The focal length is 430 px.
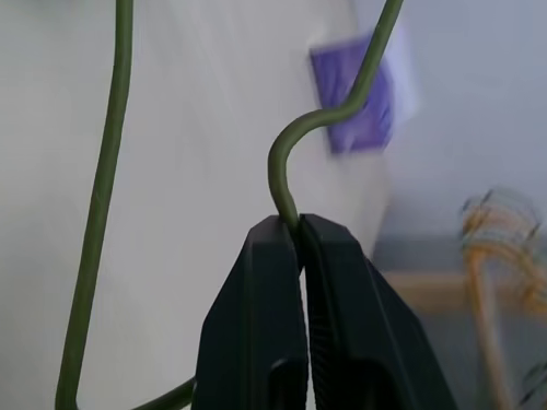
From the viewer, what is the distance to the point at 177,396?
8.4 centimetres

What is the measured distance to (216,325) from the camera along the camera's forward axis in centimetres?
6.7

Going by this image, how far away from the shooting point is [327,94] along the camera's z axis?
0.447 metres

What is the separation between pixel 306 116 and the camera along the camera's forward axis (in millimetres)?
102

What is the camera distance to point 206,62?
0.264m

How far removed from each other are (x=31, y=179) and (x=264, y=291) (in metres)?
0.115

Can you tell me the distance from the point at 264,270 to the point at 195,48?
0.701 ft

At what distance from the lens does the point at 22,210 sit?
5.56 inches

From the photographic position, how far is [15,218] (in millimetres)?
139

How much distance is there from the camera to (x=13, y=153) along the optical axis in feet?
0.459

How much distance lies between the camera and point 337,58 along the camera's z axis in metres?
0.430

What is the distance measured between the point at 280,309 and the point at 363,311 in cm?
1.3

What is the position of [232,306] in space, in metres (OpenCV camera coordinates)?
(-0.007, 0.016, 0.069)

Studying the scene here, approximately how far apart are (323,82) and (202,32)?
0.204 m

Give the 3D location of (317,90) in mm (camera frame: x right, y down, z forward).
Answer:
(46, -119, 447)

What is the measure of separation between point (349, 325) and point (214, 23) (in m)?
0.257

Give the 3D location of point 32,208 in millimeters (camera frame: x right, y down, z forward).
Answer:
(-84, 1, 144)
